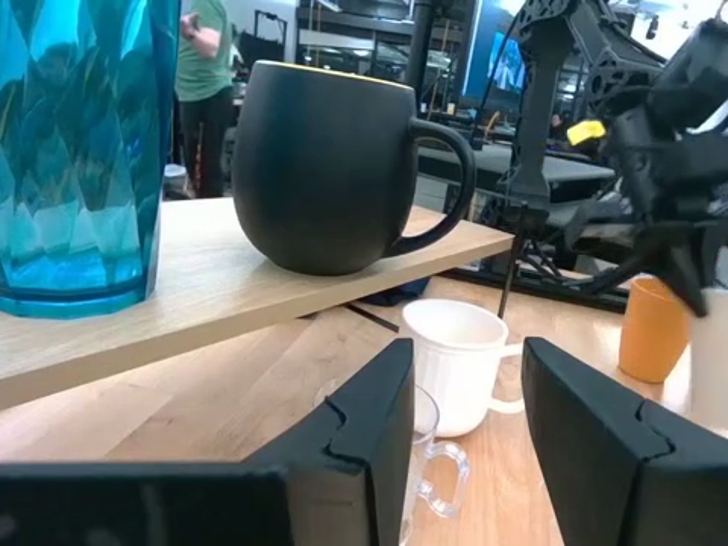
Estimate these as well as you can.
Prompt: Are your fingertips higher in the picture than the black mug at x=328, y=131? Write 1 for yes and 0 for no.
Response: 0.

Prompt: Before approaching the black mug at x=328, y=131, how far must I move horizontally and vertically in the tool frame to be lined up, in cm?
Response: Left: 5.6 centimetres, up: 4.2 centimetres.

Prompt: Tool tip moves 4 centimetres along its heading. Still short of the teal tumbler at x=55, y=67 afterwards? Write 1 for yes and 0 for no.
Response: 1

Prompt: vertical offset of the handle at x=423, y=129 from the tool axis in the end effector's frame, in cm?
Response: Up: 4.1 centimetres.

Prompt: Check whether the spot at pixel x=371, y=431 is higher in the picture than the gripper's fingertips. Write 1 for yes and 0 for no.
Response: 0.

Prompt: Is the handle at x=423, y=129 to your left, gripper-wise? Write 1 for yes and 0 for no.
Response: 1

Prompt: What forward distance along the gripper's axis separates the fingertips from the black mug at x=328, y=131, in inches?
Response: 5.7 inches.

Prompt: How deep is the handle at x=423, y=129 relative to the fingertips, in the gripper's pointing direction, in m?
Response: 0.174 metres.

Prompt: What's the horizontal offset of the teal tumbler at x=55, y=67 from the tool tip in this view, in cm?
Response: Left: 13.4 centimetres.

